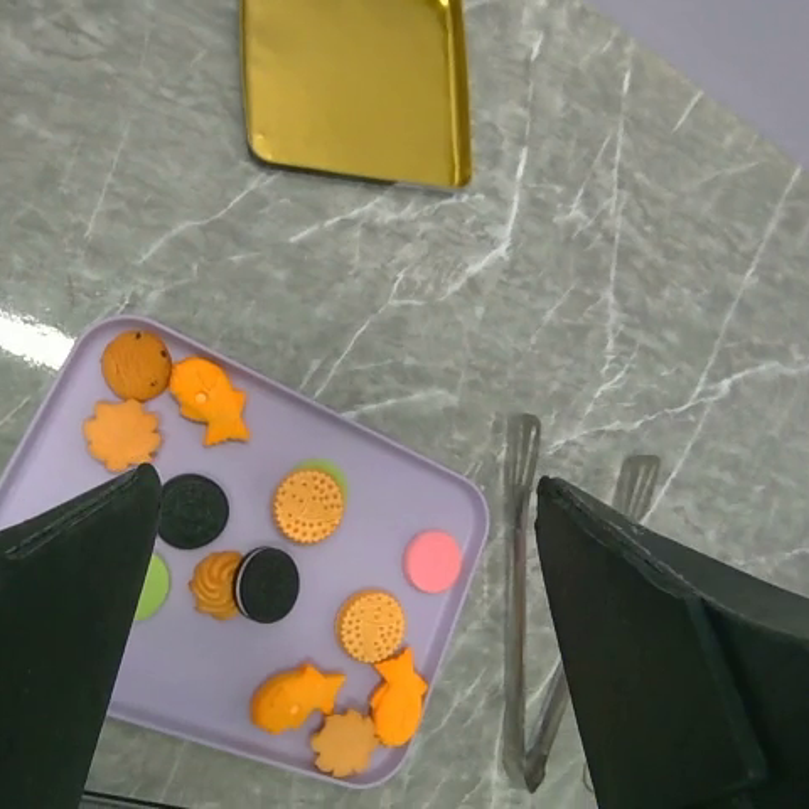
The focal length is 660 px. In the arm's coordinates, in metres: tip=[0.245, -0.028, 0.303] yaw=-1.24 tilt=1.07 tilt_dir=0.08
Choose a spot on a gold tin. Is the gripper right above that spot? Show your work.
Gold tin: pixel (353, 83)
Where the gripper would land: (174, 492)
Offset right in the image ≈ 0.112 m
Offset up in the image ≈ 0.303 m
Image right, in the arm's axes = (cos(yaw), sin(yaw)) = (cos(-1.24), sin(-1.24)) = (0.325, -0.946)
Image up, in the arm's axes = (-sin(yaw), cos(yaw)) = (0.946, 0.325)
Move = offset right × image right + offset up × image up = 0.112 × (0.325, -0.946) + 0.303 × (0.946, 0.325) = (0.323, -0.007) m
Target = tip + move = (0.245, -0.028) + (0.323, -0.007) = (0.568, -0.035) m
Length of the move = √(0.323² + (-0.007)²) = 0.323 m
Lined up (within 0.02 m)? 0.323 ≥ 0.02, so no
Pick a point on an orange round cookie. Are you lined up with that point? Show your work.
Orange round cookie: pixel (309, 501)
Where the gripper would land: (174, 492)
Offset right in the image ≈ 0.083 m
Offset up in the image ≈ -0.004 m
Image right, in the arm's axes = (cos(yaw), sin(yaw)) = (cos(-1.24), sin(-1.24)) = (0.325, -0.946)
Image up, in the arm's axes = (-sin(yaw), cos(yaw)) = (0.946, 0.325)
Move = offset right × image right + offset up × image up = 0.083 × (0.325, -0.946) + (-0.004) × (0.946, 0.325) = (0.023, -0.080) m
Target = tip + move = (0.245, -0.028) + (0.023, -0.080) = (0.268, -0.108) m
Length of the move = √(0.023² + (-0.080)²) = 0.083 m
Lined up (within 0.02 m)? 0.083 ≥ 0.02, so no
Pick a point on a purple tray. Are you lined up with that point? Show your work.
Purple tray: pixel (192, 669)
Where the gripper would land: (174, 492)
Offset right in the image ≈ 0.018 m
Offset up in the image ≈ -0.109 m
Image right, in the arm's axes = (cos(yaw), sin(yaw)) = (cos(-1.24), sin(-1.24)) = (0.325, -0.946)
Image up, in the arm's axes = (-sin(yaw), cos(yaw)) = (0.946, 0.325)
Move = offset right × image right + offset up × image up = 0.018 × (0.325, -0.946) + (-0.109) × (0.946, 0.325) = (-0.097, -0.052) m
Target = tip + move = (0.245, -0.028) + (-0.097, -0.052) = (0.148, -0.080) m
Length of the move = √((-0.097)² + (-0.052)²) = 0.110 m
Lined up (within 0.02 m)? 0.110 ≥ 0.02, so no
